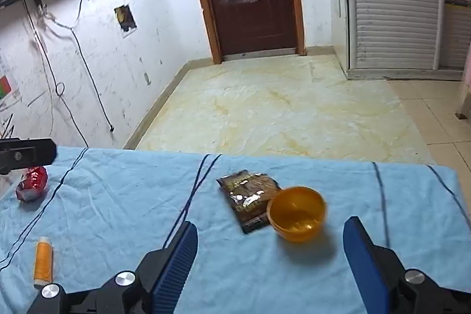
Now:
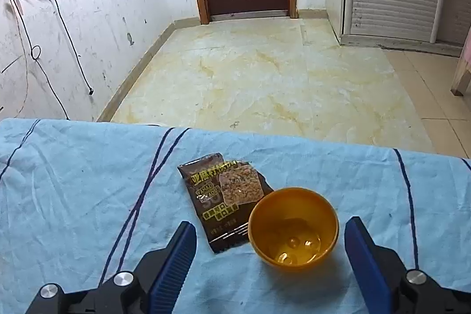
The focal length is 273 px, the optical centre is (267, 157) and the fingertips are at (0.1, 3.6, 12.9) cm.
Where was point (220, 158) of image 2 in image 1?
[247, 172]
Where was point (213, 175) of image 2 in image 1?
[243, 183]
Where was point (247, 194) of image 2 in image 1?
[266, 194]
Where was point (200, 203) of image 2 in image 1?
[234, 201]
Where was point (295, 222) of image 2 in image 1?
[300, 212]
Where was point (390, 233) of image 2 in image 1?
[367, 217]
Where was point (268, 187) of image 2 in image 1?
[280, 188]
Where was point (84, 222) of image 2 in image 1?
[142, 220]
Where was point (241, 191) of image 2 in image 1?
[262, 192]
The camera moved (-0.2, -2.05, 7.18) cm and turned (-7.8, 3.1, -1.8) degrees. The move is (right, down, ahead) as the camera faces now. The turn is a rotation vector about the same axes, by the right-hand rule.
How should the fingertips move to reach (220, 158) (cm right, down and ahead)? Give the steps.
In image 1: (247, 172)
Lens distortion: small
With the camera's turn undone = (247, 172) rotated by (7.8, -3.1, 1.8) degrees = (232, 134)
Disparity in y = 134 - 158 = -24 px
Pixels from centre = 134 - 157 = -23 px
Depth = (focal length × move down - pixels from centre × move ahead) / disparity = (273 × (-2.05) - (-23) × 7.18) / (-24) = (-559.65 - (-165.14)) / (-24) = -394.51 / (-24) = 16.4 cm
Right of the camera = (x - centre x) × depth / focal length = (220 - 267) × 16.4 / 273 = -2.8 cm
Down from the camera = (y - centre y) × depth / focal length = (158 - 157) × 16.4 / 273 = 0.1 cm
Offset = (right, down, depth) - fingertips = (-2.8, 0.1, 16.4) - (0.1, 3.6, 12.9) = (-2.9, -3.5, 3.5) cm
Is that point where the fingertips would close? no
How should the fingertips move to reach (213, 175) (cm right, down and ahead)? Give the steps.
In image 1: (243, 183)
Lens distortion: small
With the camera's turn undone = (243, 183) rotated by (7.8, -3.1, 1.8) degrees = (228, 145)
Disparity in y = 145 - 175 = -30 px
Pixels from centre = 145 - 157 = -12 px
Depth = (focal length × move down - pixels from centre × move ahead) / disparity = (273 × (-2.05) - (-12) × 7.18) / (-30) = (-559.65 - (-86.16)) / (-30) = -473.49 / (-30) = 15.8 cm
Right of the camera = (x - centre x) × depth / focal length = (213 - 267) × 15.8 / 273 = -3.1 cm
Down from the camera = (y - centre y) × depth / focal length = (175 - 157) × 15.8 / 273 = 1.0 cm
Offset = (right, down, depth) - fingertips = (-3.1, 1.0, 15.8) - (0.1, 3.6, 12.9) = (-3.2, -2.6, 2.9) cm
Is that point where the fingertips would close? no
